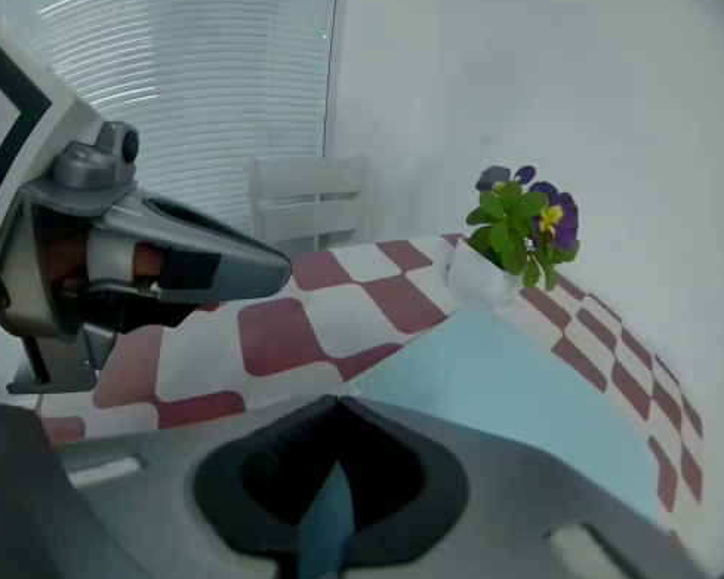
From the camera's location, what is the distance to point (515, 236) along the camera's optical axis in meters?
0.171

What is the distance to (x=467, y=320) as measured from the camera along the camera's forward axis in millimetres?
224

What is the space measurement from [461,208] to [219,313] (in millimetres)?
625

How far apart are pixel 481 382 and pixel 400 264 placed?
0.604ft

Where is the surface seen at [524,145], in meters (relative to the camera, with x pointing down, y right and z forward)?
(-0.314, 0.366, 0.395)

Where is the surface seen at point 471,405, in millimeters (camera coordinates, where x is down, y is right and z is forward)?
(86, 83, 151)

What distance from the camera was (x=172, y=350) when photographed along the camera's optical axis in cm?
14.9

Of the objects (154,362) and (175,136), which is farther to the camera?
(175,136)

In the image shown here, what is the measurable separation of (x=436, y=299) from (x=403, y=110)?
69.1 centimetres

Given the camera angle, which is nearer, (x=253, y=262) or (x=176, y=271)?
(x=176, y=271)

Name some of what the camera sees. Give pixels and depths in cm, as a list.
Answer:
- pot (480, 279): 21.9 cm

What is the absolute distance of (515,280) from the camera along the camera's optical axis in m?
0.206

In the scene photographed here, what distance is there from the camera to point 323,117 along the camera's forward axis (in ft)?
1.717

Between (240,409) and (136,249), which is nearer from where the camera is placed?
(136,249)

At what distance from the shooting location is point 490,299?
22.5 cm

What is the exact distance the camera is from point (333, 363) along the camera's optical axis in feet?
0.566

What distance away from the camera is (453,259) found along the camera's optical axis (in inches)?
9.97

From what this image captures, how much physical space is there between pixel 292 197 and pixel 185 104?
0.368 m
